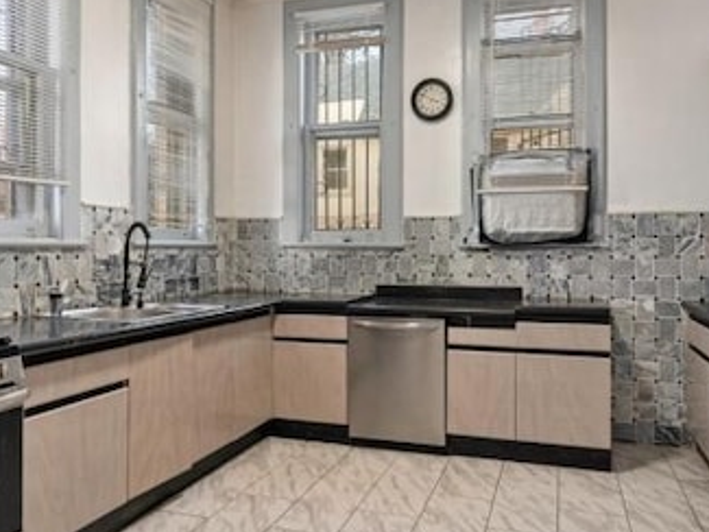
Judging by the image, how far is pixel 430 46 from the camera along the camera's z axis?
418 cm

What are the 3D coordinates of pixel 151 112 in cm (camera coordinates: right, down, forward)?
(-119, -90, 380)

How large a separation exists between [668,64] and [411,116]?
5.08 feet

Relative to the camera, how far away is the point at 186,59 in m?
4.12

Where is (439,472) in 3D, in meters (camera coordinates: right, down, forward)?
(0.44, 1.05, 3.38)

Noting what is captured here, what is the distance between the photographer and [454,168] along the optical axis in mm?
4157

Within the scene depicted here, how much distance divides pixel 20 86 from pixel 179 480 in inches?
75.5

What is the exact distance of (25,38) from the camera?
9.43 ft

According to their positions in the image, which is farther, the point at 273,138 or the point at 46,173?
the point at 273,138

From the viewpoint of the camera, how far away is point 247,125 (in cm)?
462

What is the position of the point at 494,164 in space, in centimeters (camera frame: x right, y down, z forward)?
(86, -63, 397)

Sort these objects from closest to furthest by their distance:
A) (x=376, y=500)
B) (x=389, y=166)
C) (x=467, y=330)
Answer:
(x=376, y=500) → (x=467, y=330) → (x=389, y=166)

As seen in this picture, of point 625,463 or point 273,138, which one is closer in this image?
point 625,463

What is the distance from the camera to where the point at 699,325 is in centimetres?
336

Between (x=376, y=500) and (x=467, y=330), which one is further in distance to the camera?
(x=467, y=330)

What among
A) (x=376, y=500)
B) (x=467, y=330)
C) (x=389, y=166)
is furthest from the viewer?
(x=389, y=166)

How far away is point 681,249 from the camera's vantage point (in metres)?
3.77

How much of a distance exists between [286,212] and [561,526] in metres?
2.67

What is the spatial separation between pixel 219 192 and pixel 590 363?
2.64 metres

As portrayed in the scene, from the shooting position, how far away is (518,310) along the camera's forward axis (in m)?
3.49

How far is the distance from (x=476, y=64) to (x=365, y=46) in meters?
0.77

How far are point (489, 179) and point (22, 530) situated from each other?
299cm

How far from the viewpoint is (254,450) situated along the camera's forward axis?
372 centimetres
